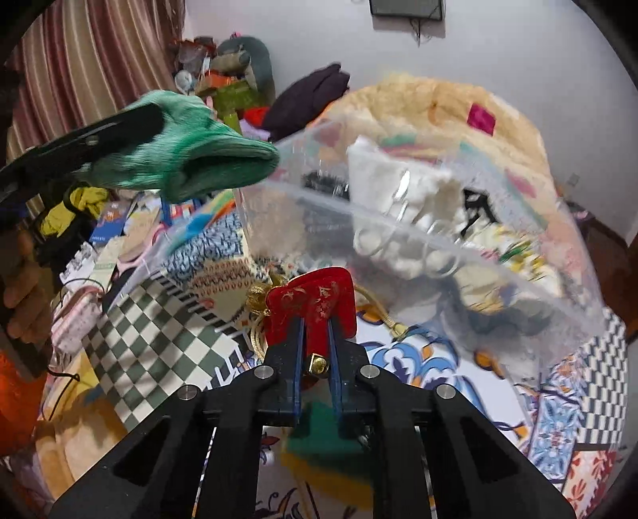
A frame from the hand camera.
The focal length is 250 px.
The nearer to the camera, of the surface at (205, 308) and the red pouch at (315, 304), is the red pouch at (315, 304).
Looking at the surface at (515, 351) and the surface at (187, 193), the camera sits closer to the surface at (187, 193).
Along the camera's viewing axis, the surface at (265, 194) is 14.2 cm out.
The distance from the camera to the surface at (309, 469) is 9.6 cm.
